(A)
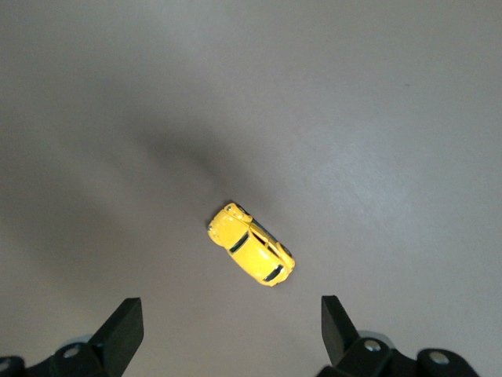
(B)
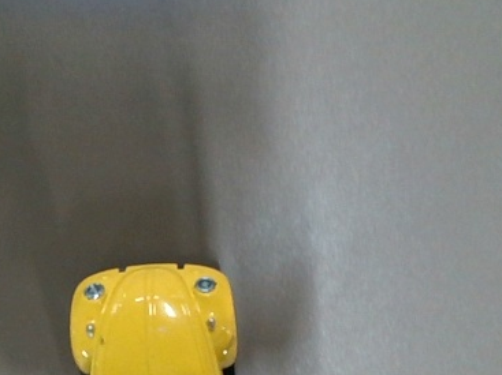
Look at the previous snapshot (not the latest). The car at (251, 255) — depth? 0.312 metres
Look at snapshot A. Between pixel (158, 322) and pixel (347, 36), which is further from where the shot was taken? Pixel (158, 322)
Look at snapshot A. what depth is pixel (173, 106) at 0.341 metres
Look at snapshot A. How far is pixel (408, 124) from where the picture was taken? 0.320 metres
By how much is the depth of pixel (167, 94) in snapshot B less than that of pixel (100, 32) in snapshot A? 0.183 metres
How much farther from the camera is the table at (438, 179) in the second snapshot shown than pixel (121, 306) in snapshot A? 0.029 metres
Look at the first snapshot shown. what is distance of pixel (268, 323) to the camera 0.369 metres
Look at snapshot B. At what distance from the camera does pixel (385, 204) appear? 0.163 metres
